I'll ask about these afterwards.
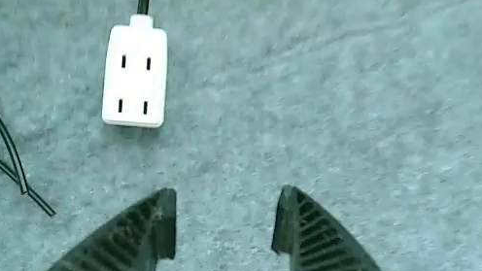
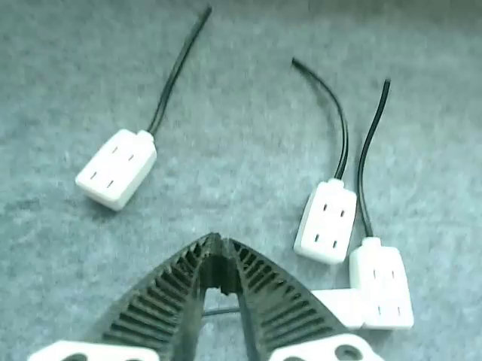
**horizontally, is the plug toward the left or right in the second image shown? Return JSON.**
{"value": "left"}

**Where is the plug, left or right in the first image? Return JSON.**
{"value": "left"}

